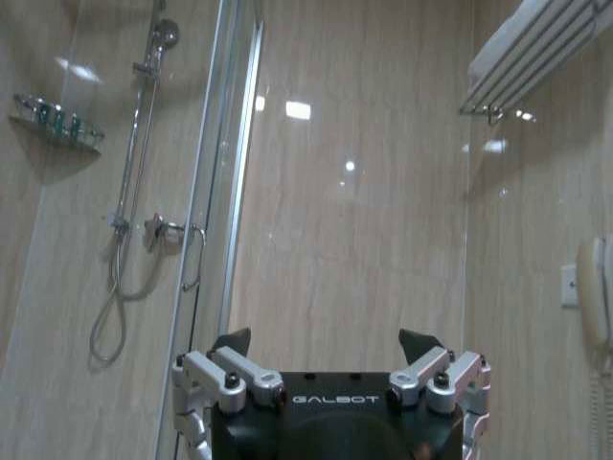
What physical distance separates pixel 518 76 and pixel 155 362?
5.456ft

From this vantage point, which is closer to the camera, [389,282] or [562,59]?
[562,59]

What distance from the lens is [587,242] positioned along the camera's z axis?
82.8 cm

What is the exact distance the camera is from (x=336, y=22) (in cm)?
159.7

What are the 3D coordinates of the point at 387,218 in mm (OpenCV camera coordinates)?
(368, -52, 1495)

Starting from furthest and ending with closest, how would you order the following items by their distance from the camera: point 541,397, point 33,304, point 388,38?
point 388,38
point 33,304
point 541,397

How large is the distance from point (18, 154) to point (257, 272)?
1.016m

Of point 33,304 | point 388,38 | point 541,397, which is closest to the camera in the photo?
point 541,397

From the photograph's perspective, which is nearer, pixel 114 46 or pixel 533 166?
pixel 533 166

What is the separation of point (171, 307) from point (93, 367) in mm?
364

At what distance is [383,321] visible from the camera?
4.702 feet

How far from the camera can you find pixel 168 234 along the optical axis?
1.358 meters

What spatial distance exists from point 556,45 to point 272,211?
1.131 meters

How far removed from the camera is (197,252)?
3.314 ft

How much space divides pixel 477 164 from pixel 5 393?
218.0 centimetres

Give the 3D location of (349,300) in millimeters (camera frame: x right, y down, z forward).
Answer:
(177, 231, 1433)

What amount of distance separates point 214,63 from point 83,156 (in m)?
0.836

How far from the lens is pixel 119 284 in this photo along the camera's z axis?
1352 millimetres

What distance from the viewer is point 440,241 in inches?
59.05

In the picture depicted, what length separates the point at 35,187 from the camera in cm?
133.3

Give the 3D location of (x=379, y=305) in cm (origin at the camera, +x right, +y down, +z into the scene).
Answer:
(32.0, 24.9, 144.1)

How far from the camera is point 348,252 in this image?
1.460 metres

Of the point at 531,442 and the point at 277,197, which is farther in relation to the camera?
the point at 277,197
